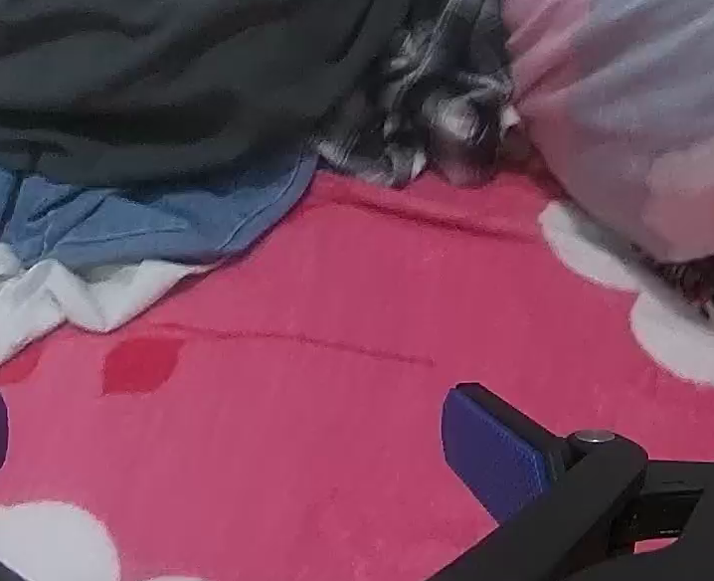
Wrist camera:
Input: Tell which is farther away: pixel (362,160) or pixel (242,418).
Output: pixel (362,160)
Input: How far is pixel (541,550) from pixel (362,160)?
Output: 476 millimetres
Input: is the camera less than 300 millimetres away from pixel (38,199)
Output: nope
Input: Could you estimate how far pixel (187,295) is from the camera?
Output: 461 millimetres
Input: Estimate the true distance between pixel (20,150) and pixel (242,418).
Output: 288 millimetres
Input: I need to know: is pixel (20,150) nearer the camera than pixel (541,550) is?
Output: nope
